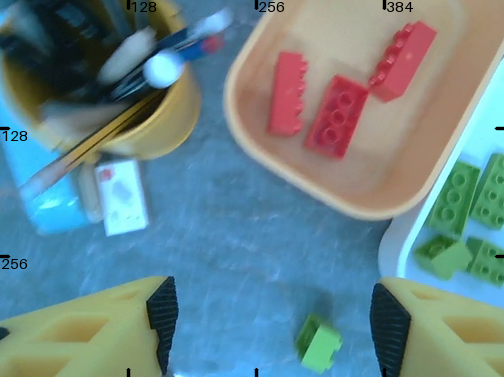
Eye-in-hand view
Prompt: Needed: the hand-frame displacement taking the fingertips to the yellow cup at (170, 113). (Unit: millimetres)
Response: In the tool frame, the yellow cup at (170, 113) is offset from the fingertips by 60 millimetres left, 9 millimetres up and 126 millimetres forward.

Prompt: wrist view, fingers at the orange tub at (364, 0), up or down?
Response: For pointing at the orange tub at (364, 0), the required shift in the wrist image is up.

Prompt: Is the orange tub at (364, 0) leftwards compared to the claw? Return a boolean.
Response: false

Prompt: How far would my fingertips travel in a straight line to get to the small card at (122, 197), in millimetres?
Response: The gap from the gripper tips to the small card at (122, 197) is around 216 millimetres.

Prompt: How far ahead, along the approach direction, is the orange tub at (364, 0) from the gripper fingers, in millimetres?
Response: The remaining forward travel before the fingers are even with the orange tub at (364, 0) is 279 millimetres.

